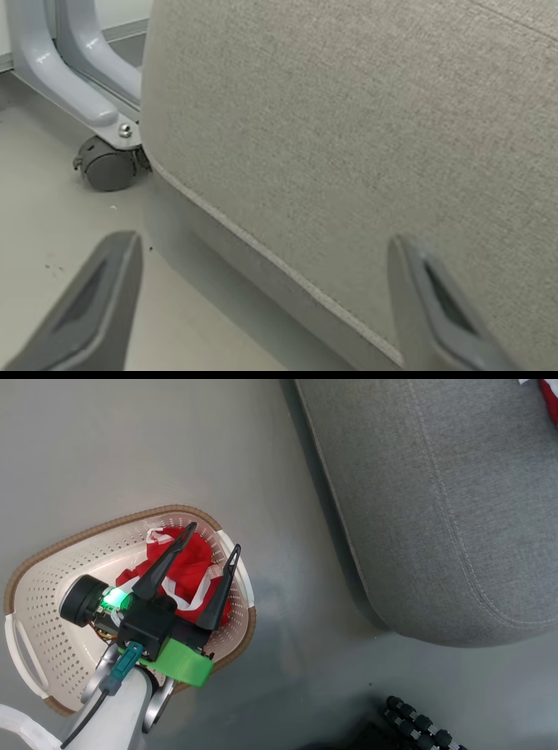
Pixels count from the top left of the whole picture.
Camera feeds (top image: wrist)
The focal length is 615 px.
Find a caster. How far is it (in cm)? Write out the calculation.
Position in the image: (104, 160)
Endpoints: (86, 140), (131, 185)
Span in pixels = sqrt((131 - 86)^2 + (185 - 140)^2) = 64 px
True span ≈ 6.5 cm
Distance from the camera = focal length * true span / span in pixels = 615 * 6.5 / 64 = 62.5 cm
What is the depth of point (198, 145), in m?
0.456
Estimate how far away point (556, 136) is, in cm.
28.5
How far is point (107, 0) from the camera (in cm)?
74.2
